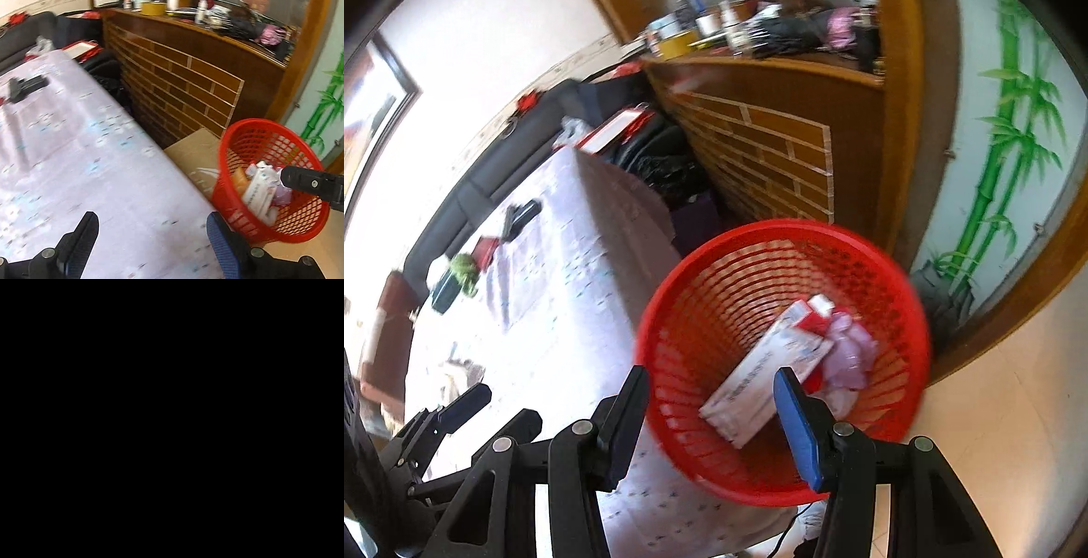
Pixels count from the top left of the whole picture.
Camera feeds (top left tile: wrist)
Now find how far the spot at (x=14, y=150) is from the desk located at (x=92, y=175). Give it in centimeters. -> approx 17.6 cm
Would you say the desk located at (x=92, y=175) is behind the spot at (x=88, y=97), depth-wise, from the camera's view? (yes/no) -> no
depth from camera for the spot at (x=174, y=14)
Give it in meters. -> About 0.608 m.
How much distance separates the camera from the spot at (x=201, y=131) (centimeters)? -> 52.6 cm or so.
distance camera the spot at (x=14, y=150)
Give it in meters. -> That's 0.250 m.
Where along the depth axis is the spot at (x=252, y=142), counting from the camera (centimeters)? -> About 32.0 cm.
